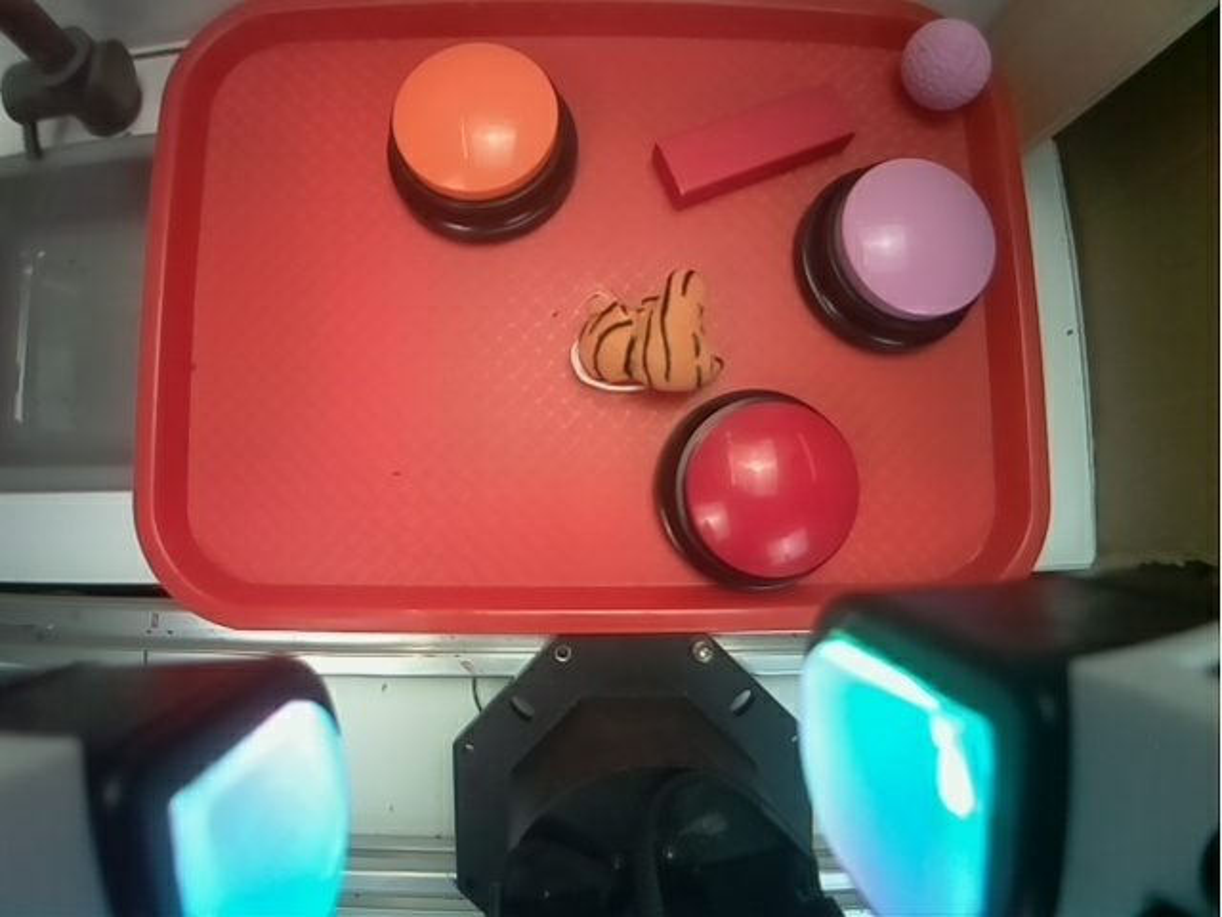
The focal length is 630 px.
If a marble started at the pink ball and rolled straight toward the right edge of the photo, would it cross the photo's centre line? Answer in JSON. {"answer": "no"}
To separate the pink ball from the red block at (753, 146) by inserting the gripper between them, on which side of the pink ball does it enter in the image, right or left? Answer in JSON. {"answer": "left"}
To wedge a folded napkin into the gap between the orange button at (476, 121) and the red block at (753, 146), which side of the red block at (753, 146) should it go against, from the camera's view: left or right? Answer in JSON. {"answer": "left"}
If a divider were set up midway between the pink button at (913, 237) and the striped tiger toy, which compartment would the striped tiger toy end up in, from the camera's view: left or right? Answer in JSON. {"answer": "left"}
If the orange button at (476, 121) and the pink button at (913, 237) got mixed up and traded places, where would the orange button at (476, 121) sit relative to the pink button at (913, 237) afterward, left or right? Answer in JSON. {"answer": "right"}
